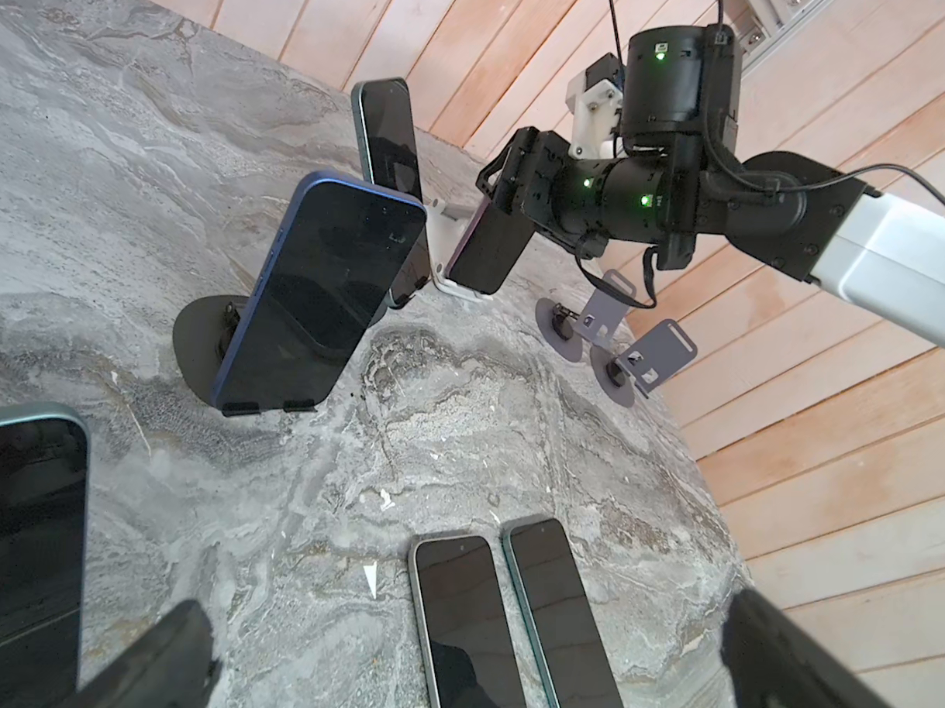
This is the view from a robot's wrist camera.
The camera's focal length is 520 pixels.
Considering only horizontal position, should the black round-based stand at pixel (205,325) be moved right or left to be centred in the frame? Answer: right
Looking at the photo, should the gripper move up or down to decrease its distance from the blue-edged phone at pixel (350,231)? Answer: up
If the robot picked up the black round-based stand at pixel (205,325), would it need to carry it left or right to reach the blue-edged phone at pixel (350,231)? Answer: right
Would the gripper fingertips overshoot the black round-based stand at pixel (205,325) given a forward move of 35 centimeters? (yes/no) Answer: yes
